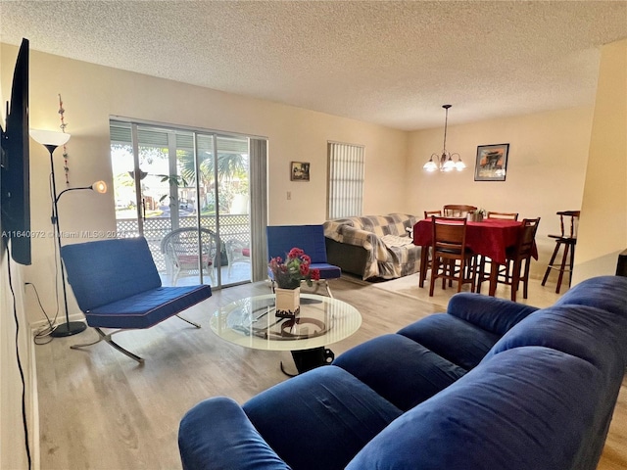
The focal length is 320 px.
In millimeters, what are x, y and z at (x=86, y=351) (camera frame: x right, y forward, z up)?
(-1717, 2393, -879)

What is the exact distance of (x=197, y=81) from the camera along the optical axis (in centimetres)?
334

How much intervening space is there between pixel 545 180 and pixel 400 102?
8.16 ft

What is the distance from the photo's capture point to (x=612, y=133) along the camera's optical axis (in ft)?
8.04

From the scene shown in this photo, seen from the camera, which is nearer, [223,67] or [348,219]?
[223,67]

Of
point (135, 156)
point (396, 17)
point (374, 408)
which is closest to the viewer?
point (374, 408)

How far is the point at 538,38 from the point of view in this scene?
7.66 ft

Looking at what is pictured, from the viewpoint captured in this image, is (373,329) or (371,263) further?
(371,263)

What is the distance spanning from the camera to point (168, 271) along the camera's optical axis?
373 centimetres

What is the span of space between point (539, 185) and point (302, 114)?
11.9 ft

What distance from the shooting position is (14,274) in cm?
162

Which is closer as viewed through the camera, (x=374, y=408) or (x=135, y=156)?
(x=374, y=408)

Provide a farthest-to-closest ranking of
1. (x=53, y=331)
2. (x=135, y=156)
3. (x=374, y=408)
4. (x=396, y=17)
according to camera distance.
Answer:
(x=135, y=156), (x=53, y=331), (x=396, y=17), (x=374, y=408)

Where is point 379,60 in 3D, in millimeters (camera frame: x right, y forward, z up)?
(576, 2752, 1523)

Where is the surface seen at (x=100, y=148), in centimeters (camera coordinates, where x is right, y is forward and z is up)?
(-201, 298, 82)

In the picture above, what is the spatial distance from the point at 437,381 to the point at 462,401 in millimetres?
852

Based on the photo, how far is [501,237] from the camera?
10.8 ft

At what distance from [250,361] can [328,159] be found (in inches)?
136

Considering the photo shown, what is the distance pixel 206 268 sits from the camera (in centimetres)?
390

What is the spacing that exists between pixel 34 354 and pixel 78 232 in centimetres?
112

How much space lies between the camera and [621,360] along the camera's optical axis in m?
0.88

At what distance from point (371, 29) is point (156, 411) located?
110 inches

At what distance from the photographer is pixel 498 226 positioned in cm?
332
